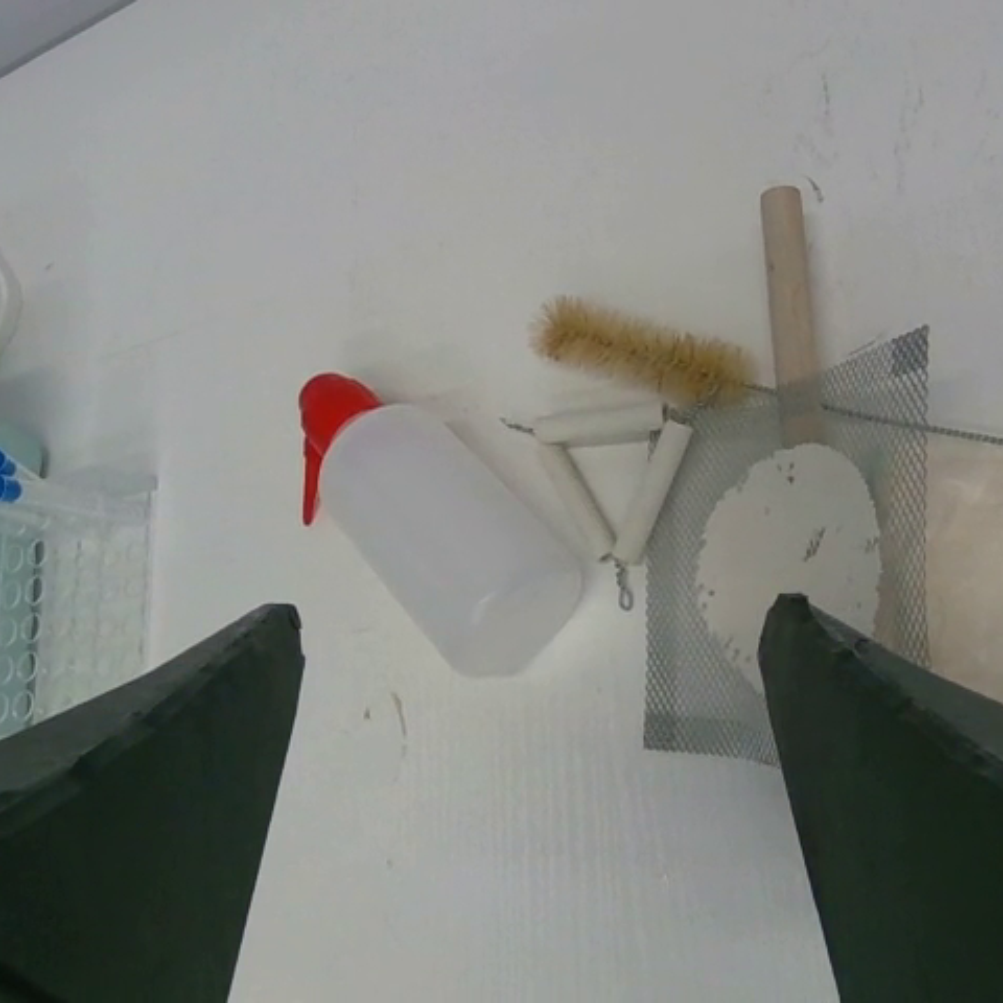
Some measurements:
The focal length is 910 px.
Which side should I shove the wooden handle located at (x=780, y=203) from, left or right, so it slides out of the frame across the closer side edge?
left
Suppose the wooden handle is centered in the frame; which way should the camera turn to center the white squeeze bottle located at (x=467, y=554) instead, left or right?
left
